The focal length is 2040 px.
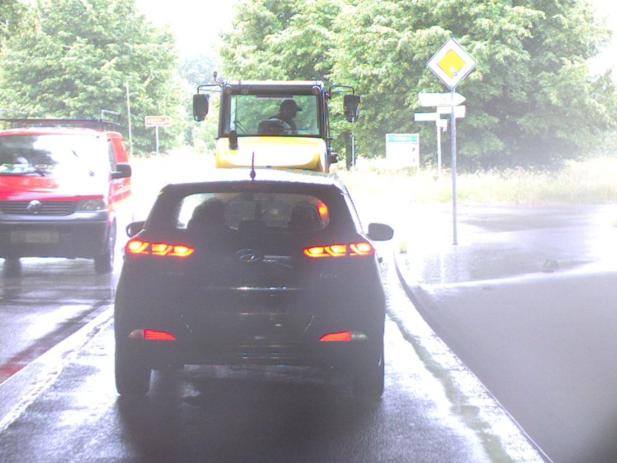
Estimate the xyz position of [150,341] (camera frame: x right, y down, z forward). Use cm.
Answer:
(-96, 66, 1238)

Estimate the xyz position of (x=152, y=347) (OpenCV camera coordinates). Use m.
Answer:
(-0.94, 0.69, 12.24)

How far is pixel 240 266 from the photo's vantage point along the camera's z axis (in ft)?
40.3

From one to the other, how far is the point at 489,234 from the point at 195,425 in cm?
2013

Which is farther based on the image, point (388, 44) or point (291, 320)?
point (388, 44)

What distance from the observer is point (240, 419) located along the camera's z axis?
1217 cm

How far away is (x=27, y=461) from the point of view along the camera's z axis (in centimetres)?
1039

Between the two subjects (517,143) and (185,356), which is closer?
(185,356)

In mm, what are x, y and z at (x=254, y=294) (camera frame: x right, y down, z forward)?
(-326, 379, 12237)

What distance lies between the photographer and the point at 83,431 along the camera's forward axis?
1160 centimetres

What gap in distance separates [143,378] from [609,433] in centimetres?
304

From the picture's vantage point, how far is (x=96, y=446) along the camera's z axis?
10945 millimetres

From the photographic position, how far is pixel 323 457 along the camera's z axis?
1065 cm

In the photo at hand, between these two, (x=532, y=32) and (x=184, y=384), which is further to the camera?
(x=532, y=32)

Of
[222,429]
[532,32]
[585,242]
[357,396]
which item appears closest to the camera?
[222,429]

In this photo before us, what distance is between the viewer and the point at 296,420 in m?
12.1

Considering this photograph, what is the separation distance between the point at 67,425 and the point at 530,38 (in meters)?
49.1

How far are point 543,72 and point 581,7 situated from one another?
233 centimetres

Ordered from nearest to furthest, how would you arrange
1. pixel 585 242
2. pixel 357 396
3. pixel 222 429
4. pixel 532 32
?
pixel 222 429 → pixel 357 396 → pixel 585 242 → pixel 532 32

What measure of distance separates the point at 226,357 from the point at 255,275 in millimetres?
525

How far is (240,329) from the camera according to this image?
40.2 feet

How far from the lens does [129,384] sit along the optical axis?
40.1 ft

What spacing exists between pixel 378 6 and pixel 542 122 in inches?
247
